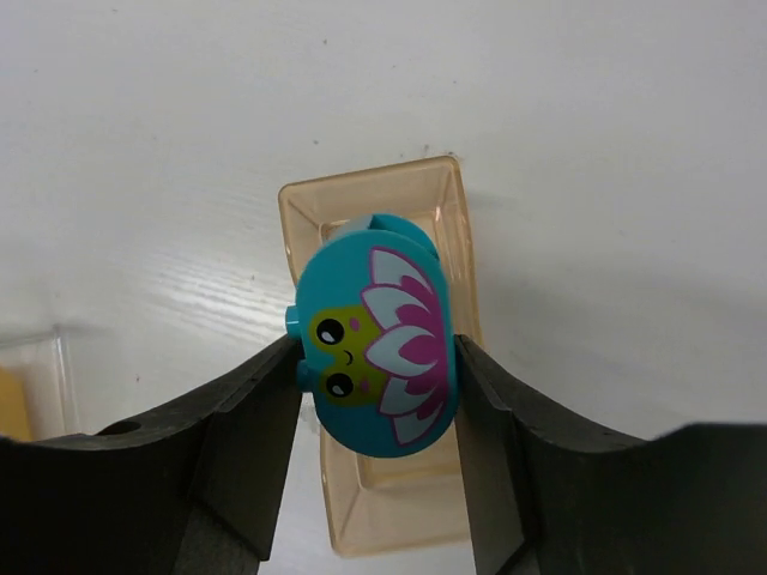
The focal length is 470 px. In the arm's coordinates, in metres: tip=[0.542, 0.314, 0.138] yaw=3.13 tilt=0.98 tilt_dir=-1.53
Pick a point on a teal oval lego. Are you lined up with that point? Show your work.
Teal oval lego: pixel (374, 383)
Going straight down, the gripper lands at: (375, 344)
Error right in the image: about 0.003 m
Error up in the image: about -0.010 m
Image right, in the arm's axes = (cos(yaw), sin(yaw)) = (cos(3.13), sin(3.13)) = (-1.000, 0.012)
Image up, in the arm's axes = (-sin(yaw), cos(yaw)) = (-0.012, -1.000)
Move = error right * image right + error up * image up = 0.003 * (-1.000, 0.012) + (-0.010) * (-0.012, -1.000) = (-0.003, 0.010) m
New position = tip + move = (0.542, 0.314) + (-0.003, 0.010) = (0.539, 0.324) m
Distance to move = sqrt((-0.003)^2 + 0.010^2) = 0.010 m
Lined up (within 0.02 m)? 0.010 < 0.02, so yes
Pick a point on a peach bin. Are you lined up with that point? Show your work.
Peach bin: pixel (396, 503)
Going straight down, the gripper lands at: (375, 344)
Error right in the image: about -0.001 m
Error up in the image: about -0.082 m
Image right, in the arm's axes = (cos(yaw), sin(yaw)) = (cos(3.13), sin(3.13)) = (-1.000, 0.012)
Image up, in the arm's axes = (-sin(yaw), cos(yaw)) = (-0.012, -1.000)
Move = error right * image right + error up * image up = -0.001 * (-1.000, 0.012) + (-0.082) * (-0.012, -1.000) = (0.002, 0.082) m
New position = tip + move = (0.542, 0.314) + (0.002, 0.082) = (0.544, 0.396) m
Distance to move = sqrt(0.002^2 + 0.082^2) = 0.082 m
Lined up (within 0.02 m)? 0.082 >= 0.02, so no
